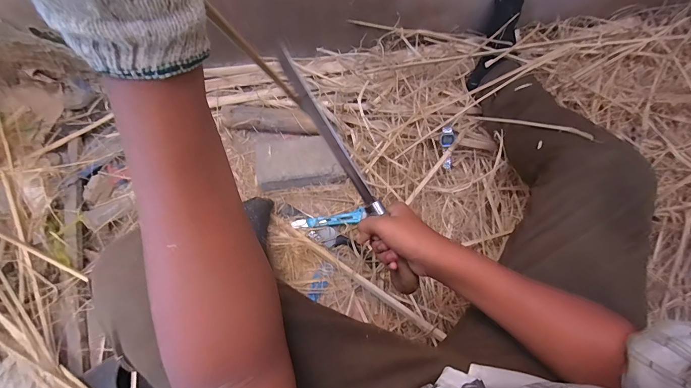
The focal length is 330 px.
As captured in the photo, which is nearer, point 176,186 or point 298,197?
point 176,186

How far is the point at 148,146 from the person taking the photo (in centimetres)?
16.8

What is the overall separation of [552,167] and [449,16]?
1.605 ft

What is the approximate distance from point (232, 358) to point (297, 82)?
13.69 inches

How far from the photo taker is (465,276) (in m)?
0.373

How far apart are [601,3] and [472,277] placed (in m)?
0.857

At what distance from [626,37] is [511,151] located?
48.2 centimetres

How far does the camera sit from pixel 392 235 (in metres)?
0.396

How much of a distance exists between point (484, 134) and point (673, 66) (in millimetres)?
454

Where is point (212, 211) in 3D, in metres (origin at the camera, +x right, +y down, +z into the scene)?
(-0.077, 0.010, 0.190)

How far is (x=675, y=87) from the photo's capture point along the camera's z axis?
0.741 meters

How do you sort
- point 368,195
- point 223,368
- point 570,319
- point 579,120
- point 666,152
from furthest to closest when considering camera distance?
point 666,152, point 579,120, point 368,195, point 570,319, point 223,368

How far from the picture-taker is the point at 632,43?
772 millimetres

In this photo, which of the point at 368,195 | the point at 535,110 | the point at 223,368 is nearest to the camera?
the point at 223,368

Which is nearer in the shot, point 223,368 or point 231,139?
point 223,368

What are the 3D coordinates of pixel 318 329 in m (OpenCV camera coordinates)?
(-0.027, 0.138, 0.332)

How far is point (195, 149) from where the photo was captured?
180 millimetres

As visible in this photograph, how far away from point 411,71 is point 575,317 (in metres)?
0.637

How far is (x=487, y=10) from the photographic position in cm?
76.1

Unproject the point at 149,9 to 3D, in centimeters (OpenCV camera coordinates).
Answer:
(-7.9, -7.5, 13.2)

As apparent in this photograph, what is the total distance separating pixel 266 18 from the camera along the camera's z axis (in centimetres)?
74.0

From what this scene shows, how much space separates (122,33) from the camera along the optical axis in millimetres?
132

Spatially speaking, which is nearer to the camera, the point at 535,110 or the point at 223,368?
the point at 223,368
